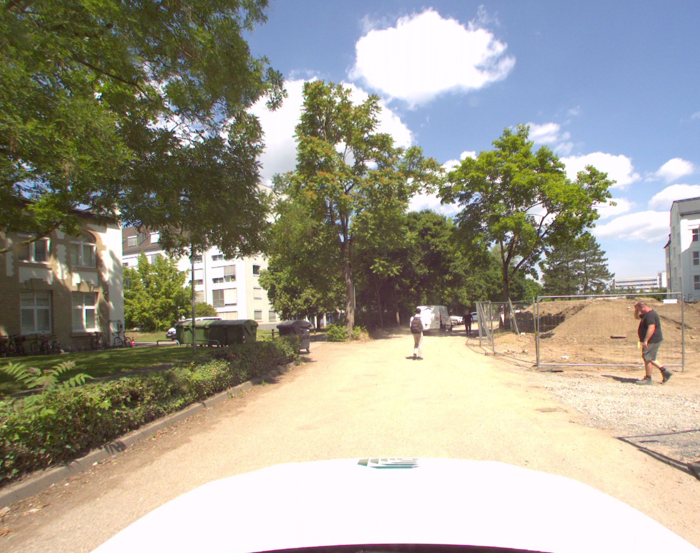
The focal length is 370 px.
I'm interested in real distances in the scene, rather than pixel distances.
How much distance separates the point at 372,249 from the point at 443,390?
18.3 meters

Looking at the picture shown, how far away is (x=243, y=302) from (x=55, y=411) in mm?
48633

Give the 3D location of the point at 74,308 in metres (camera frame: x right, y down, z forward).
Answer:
(-15.16, 1.87, 22.29)

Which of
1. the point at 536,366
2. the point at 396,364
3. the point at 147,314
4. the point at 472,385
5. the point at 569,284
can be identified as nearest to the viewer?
the point at 472,385

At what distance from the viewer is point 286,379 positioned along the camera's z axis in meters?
9.24

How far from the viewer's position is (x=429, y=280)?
114 feet

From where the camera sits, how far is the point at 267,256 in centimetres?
1261

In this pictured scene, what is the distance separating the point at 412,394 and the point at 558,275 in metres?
80.0

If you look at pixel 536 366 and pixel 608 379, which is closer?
pixel 608 379

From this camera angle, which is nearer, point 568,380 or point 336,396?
point 336,396

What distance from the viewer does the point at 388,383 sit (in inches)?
329

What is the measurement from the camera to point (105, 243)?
2378 cm

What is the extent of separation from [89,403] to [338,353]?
12160mm

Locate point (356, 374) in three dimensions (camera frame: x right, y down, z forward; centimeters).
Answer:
(21, 257, 978)

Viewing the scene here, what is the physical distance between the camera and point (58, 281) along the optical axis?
852 inches

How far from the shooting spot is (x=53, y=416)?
12.6 feet

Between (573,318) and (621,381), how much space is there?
13.2 meters

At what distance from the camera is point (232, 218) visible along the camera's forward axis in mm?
7133

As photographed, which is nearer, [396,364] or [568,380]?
[568,380]

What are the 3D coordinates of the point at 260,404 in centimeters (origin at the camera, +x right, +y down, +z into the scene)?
(-156, 225, 663)

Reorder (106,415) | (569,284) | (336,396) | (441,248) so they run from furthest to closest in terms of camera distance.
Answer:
(569,284), (441,248), (336,396), (106,415)

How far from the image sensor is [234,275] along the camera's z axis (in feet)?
171

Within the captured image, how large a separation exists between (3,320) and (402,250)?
71.0 ft
